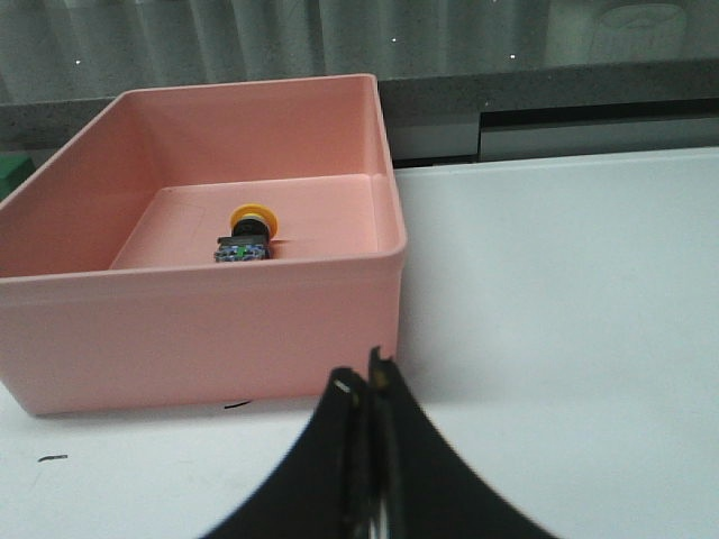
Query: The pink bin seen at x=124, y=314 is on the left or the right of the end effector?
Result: left
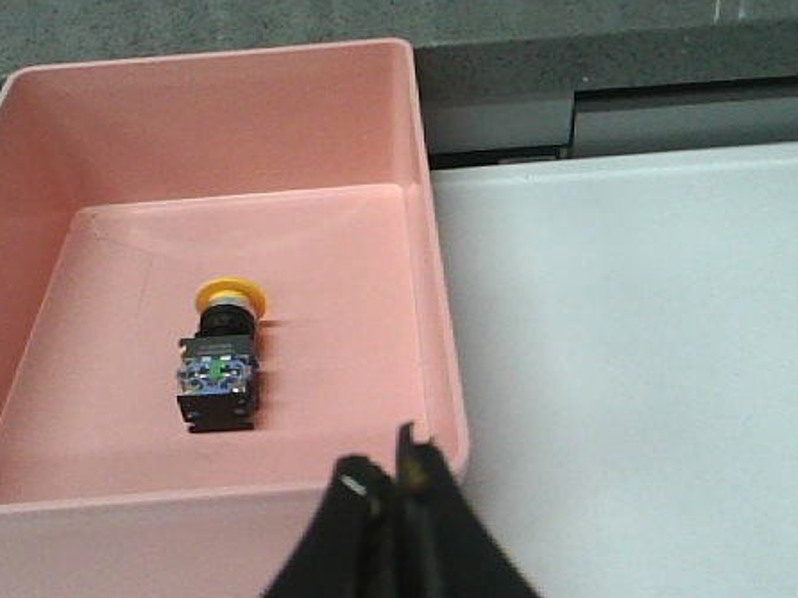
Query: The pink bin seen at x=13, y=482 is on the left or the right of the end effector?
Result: left
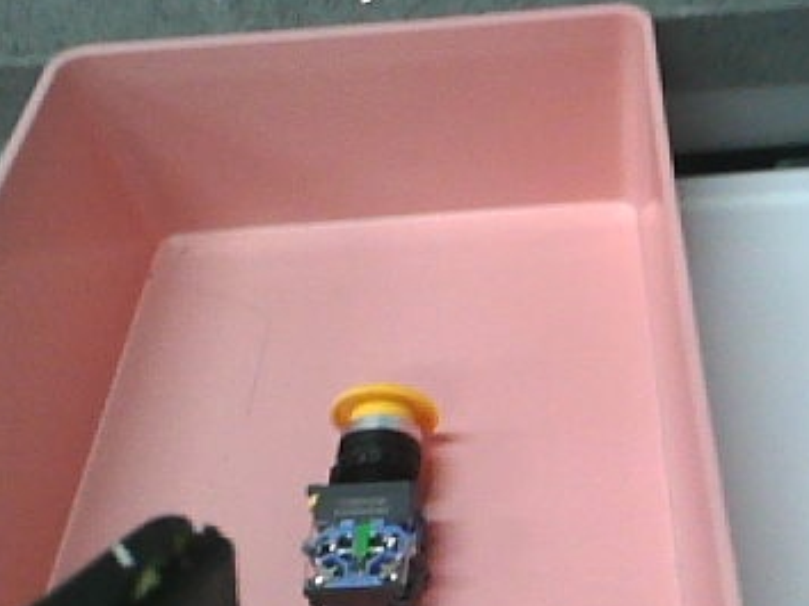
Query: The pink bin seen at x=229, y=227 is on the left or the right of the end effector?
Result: left
